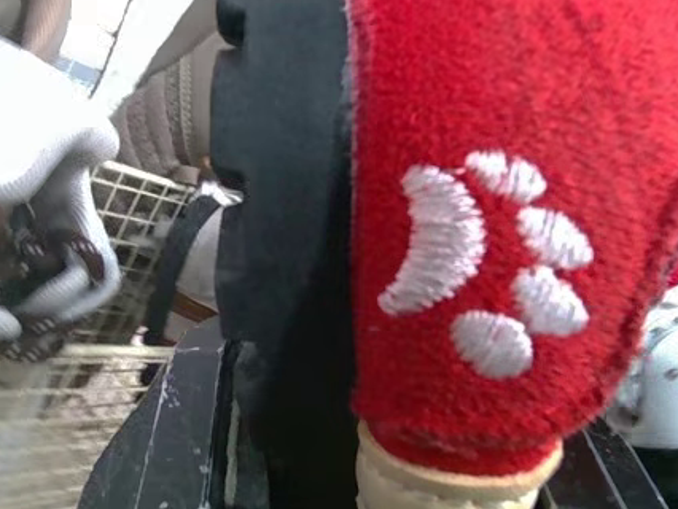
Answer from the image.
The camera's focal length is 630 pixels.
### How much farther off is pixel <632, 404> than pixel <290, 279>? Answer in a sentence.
Pixel <632, 404> is farther by 21.1 centimetres.

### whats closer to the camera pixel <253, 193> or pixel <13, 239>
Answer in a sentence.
Pixel <253, 193> is closer to the camera.

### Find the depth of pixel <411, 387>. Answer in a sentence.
It's about 5.5 centimetres away.

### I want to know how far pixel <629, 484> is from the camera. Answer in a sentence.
I'd estimate 6.5 centimetres.

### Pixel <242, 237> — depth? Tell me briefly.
6.0 centimetres, roughly.

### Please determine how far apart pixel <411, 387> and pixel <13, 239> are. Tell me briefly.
13.2 centimetres

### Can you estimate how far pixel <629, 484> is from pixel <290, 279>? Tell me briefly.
roughly 4.0 centimetres

